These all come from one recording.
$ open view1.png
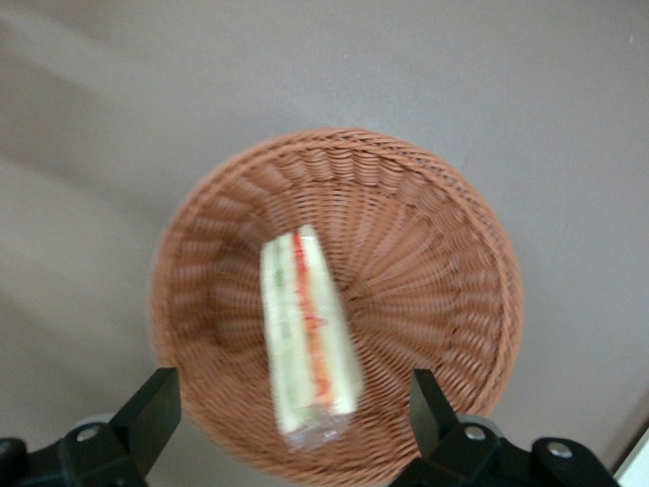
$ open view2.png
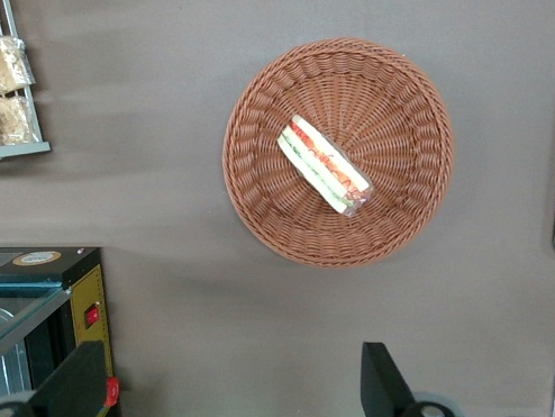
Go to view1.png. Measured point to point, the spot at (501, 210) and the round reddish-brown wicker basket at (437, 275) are 8.2 centimetres apart.
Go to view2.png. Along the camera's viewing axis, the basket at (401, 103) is 57.8 centimetres out.
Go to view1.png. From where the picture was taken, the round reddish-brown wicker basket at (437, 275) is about 34.0 centimetres away.
